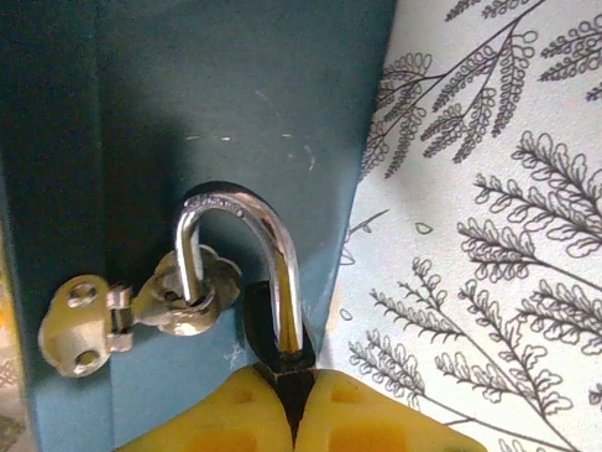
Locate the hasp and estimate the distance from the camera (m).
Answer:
[124, 308], 0.094 m

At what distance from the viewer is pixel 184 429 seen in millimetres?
71

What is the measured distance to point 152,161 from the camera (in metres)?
0.087

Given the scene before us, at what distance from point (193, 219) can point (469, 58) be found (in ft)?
0.188

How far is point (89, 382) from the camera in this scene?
101 millimetres

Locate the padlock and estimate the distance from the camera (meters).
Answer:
(284, 280), 0.087 meters

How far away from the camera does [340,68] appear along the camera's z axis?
101 millimetres

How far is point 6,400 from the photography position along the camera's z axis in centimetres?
60.8

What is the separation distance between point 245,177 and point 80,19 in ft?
0.139

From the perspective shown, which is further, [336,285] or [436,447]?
[336,285]

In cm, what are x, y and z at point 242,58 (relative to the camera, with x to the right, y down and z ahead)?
(-1.1, -3.1, 8.8)

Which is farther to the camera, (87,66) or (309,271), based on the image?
(309,271)

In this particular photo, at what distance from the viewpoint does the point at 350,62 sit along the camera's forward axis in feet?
0.333

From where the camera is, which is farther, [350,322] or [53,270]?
[350,322]

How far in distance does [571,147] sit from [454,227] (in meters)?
0.027

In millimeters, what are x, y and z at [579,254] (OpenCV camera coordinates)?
(44, 4, 76)

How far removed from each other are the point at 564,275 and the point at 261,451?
5.5cm

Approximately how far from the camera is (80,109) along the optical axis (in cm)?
7.5

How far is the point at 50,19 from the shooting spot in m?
0.067
